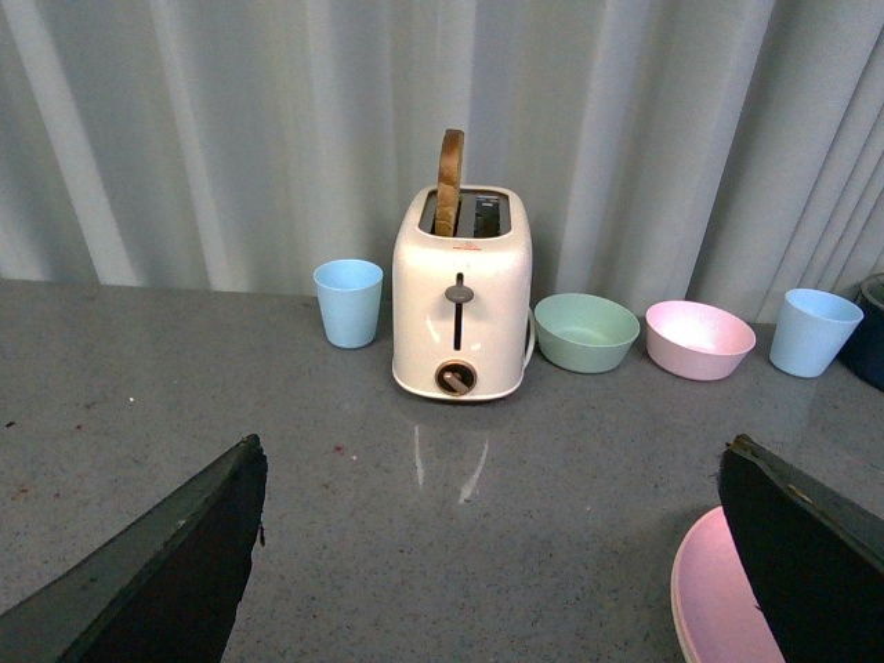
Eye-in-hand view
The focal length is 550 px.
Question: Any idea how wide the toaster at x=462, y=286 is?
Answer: It's about 12.4 cm across.

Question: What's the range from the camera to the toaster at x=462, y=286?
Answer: Depth: 46.8 cm.

